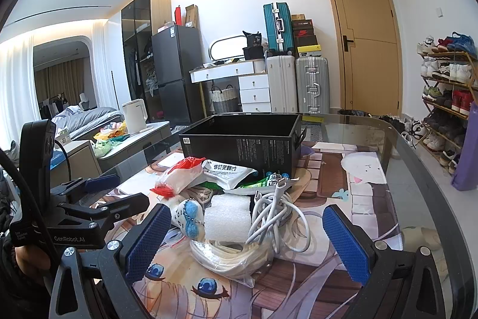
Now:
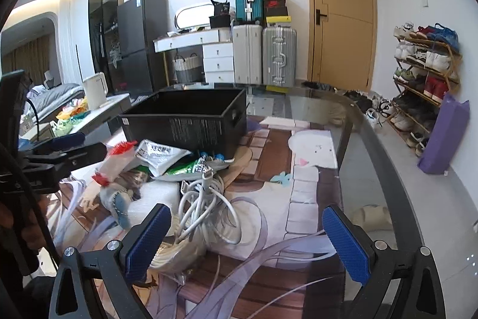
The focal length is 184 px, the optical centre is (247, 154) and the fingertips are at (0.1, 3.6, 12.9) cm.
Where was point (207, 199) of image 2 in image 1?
[278, 210]
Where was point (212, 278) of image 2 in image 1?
[289, 285]
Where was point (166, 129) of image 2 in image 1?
[231, 149]
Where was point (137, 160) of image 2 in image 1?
[204, 176]
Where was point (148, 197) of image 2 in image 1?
[223, 206]
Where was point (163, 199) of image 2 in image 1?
[238, 210]
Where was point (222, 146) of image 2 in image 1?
[288, 165]
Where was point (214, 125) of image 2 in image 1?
[282, 144]
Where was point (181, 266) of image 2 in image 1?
[249, 270]
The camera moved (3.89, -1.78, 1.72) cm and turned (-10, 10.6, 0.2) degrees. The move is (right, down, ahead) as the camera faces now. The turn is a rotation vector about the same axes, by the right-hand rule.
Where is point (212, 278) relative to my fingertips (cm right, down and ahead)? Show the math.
Same point in image 1: (289, 285)
Lens distortion: too large to triangulate
Depth: about 12.5 cm
Right of the camera: about -2.9 cm
Down from the camera: about 10.1 cm
From the fingertips = (right, down, depth) - fingertips = (-2.9, 10.1, 12.5) - (0.1, 3.6, 12.9) = (-3.0, 6.5, -0.4) cm
Would the fingertips close on that exact spot? no
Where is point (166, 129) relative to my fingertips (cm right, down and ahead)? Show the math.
Same point in image 1: (231, 149)
Lens distortion: too large to triangulate
Depth: about 22.5 cm
Right of the camera: about -10.6 cm
Down from the camera: about -3.4 cm
From the fingertips = (right, down, depth) - fingertips = (-10.6, -3.4, 22.5) - (0.1, 3.6, 12.9) = (-10.7, -7.0, 9.6) cm
Would the fingertips close on that exact spot? no
